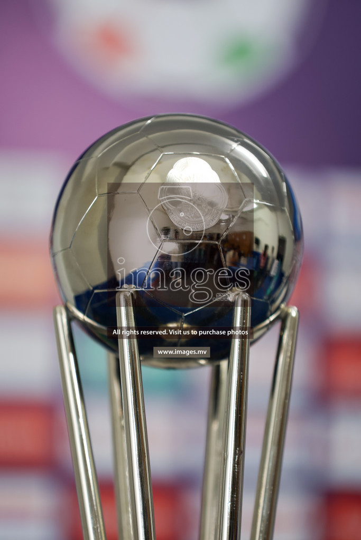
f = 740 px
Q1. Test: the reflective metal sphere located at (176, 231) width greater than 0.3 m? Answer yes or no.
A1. No.

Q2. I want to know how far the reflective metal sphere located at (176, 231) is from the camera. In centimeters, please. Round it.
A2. 46 cm.

